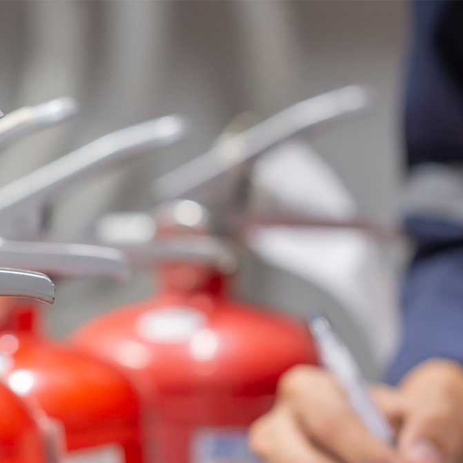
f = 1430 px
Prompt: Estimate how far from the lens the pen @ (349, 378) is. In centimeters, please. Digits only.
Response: 76.6

